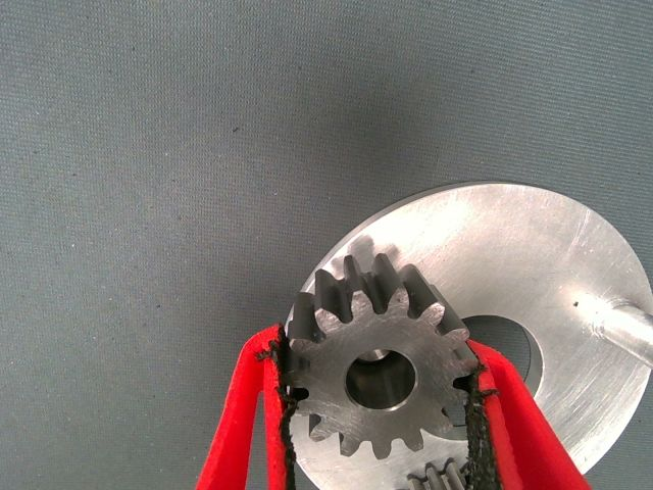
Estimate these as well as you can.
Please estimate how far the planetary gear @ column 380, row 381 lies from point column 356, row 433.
~1.3 cm
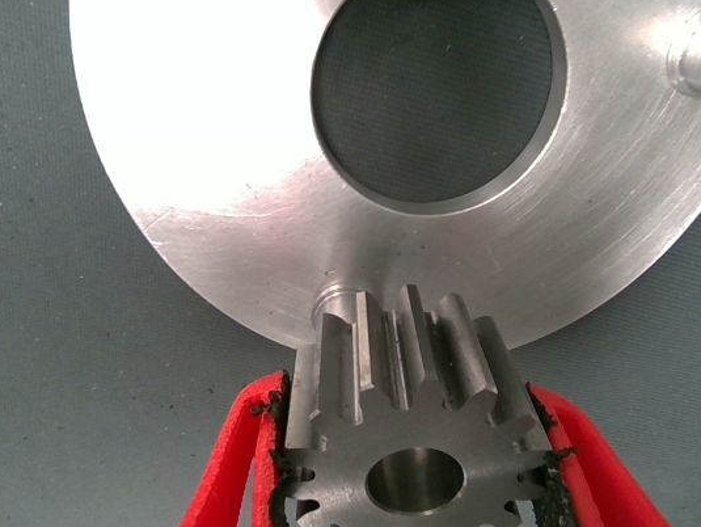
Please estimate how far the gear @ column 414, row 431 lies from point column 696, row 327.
~10.9 cm
